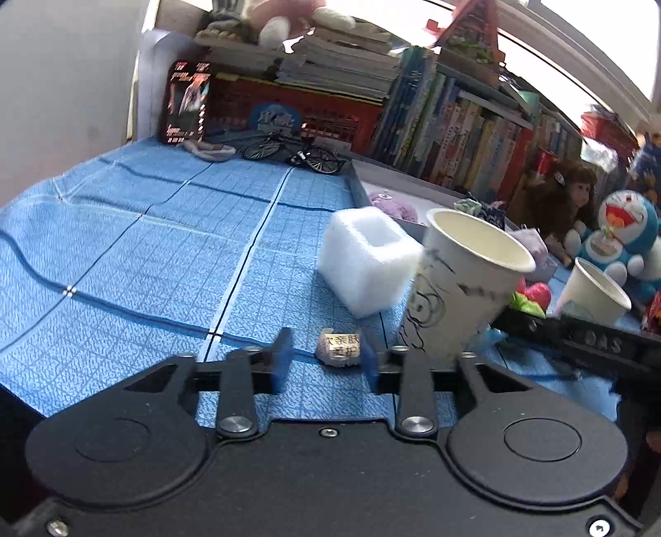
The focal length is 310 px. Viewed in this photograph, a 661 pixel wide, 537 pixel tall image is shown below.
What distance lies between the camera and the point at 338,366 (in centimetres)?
17.2

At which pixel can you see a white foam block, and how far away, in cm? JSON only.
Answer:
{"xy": [365, 260], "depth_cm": 19.3}

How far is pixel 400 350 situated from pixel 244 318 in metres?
0.116

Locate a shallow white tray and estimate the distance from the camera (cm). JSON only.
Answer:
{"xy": [397, 181], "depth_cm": 51.5}

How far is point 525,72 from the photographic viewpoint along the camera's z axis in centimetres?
63.1

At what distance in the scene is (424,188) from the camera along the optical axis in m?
0.524

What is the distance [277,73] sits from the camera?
48.3 cm

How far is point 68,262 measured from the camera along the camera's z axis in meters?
0.169

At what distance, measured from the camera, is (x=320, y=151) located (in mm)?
538

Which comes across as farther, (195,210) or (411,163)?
(411,163)

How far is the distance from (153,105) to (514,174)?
76.0 cm

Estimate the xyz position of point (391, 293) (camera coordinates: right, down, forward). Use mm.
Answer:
(42, 22, 207)

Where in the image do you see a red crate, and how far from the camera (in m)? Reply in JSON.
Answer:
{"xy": [301, 108], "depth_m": 0.531}

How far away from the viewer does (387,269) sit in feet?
0.618

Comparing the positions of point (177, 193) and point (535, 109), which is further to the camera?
point (535, 109)

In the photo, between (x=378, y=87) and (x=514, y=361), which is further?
(x=378, y=87)

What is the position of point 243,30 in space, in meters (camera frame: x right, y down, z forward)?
(-0.165, -0.446, 0.460)

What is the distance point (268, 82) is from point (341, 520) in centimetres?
59.1

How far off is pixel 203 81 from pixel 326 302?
0.476 m

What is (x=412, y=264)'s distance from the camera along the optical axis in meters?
0.198
